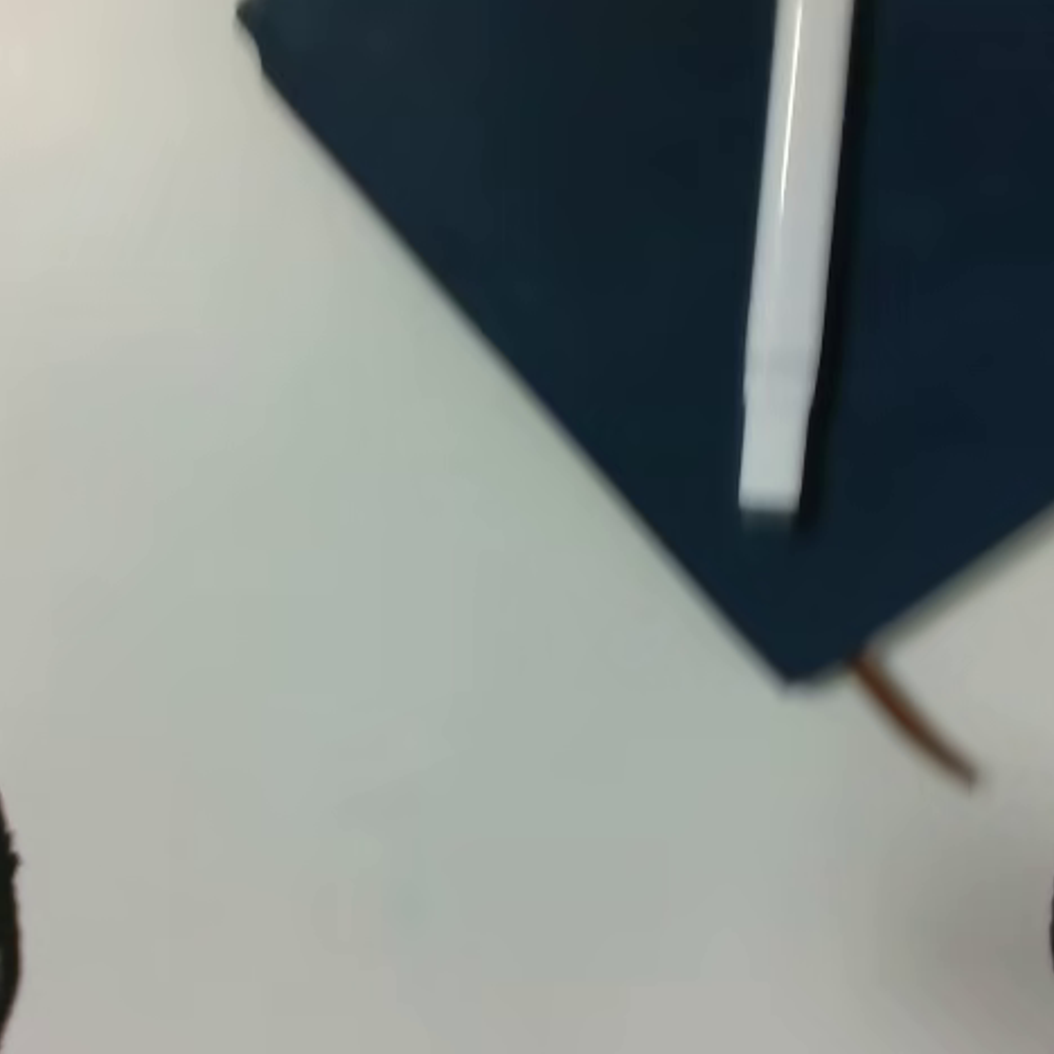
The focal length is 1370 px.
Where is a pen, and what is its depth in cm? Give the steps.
Position in the image: (793, 266)
Edge pixels: (756, 241), (830, 248)
Apparent size = √((830 - 756)² + (248 - 241)²) = 74 px
True size ≈ 1.6 cm
Distance = focal length × true size / apparent size = 1370 × 1.6 / 74 = 29.6 cm
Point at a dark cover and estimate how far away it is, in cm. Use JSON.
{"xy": [665, 266], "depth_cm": 31.8}
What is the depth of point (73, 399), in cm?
35.1
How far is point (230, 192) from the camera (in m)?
0.34
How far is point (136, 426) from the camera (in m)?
0.35
